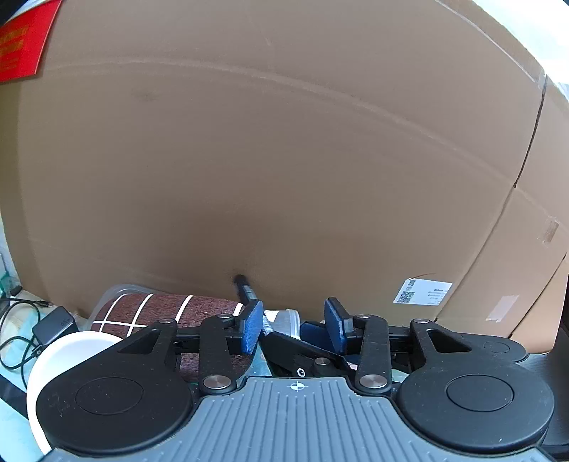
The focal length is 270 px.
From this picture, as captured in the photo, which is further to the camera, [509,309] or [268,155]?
[509,309]

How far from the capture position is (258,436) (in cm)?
4.5

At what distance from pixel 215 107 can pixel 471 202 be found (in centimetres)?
27.5

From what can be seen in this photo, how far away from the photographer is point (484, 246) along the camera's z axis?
0.948ft

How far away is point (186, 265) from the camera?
0.854ft

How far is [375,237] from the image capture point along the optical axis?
10.37 inches

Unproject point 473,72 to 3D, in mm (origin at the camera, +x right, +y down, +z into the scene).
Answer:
(169, -162, 177)

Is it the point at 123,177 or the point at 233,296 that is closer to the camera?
the point at 123,177

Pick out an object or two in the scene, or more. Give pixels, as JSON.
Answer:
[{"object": "white bowl", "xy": [60, 359]}, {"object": "black marker", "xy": [244, 289]}]

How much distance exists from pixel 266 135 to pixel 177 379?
0.19m

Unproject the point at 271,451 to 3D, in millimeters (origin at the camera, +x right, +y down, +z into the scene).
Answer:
(-5, 43, 41)

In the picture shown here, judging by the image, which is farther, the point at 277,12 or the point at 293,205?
the point at 293,205

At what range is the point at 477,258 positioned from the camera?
298 millimetres

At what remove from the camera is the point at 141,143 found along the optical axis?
0.19 m

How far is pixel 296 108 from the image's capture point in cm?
19.5

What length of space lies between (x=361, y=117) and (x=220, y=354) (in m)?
0.20

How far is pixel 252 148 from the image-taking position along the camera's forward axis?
0.684 ft
